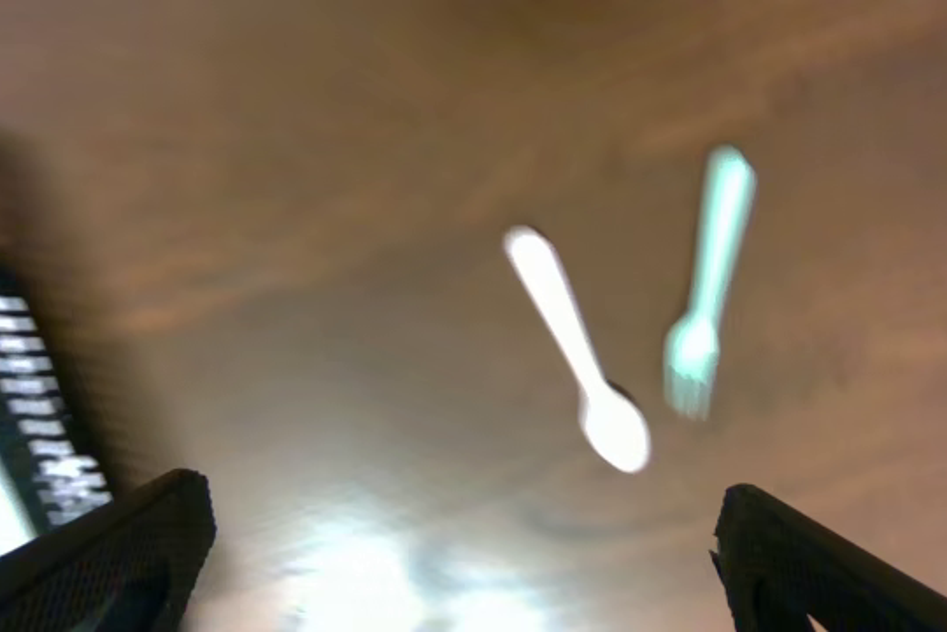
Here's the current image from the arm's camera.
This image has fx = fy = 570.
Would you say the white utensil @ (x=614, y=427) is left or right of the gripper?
right
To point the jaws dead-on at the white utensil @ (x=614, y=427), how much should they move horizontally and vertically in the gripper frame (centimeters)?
right by 9.4cm; down by 13.8cm
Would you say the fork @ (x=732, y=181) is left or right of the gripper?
right
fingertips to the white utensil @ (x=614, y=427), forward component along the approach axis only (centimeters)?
~21.9cm
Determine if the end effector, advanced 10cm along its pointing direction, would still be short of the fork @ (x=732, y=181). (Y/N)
Y
